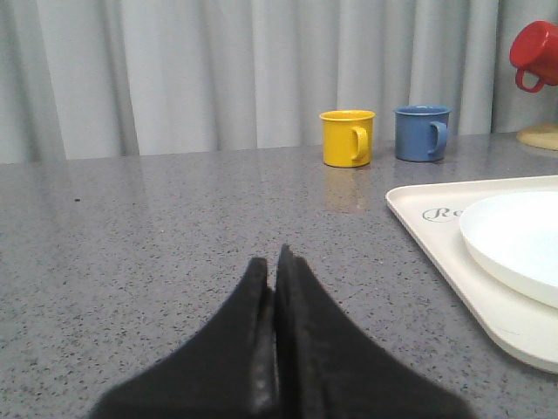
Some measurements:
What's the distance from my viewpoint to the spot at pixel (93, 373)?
24 cm
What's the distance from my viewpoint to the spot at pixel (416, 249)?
35 cm
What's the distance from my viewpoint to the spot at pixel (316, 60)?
70 cm
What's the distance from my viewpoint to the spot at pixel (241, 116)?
72 cm
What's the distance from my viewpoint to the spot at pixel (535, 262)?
31 cm
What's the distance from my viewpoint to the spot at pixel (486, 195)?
45 cm
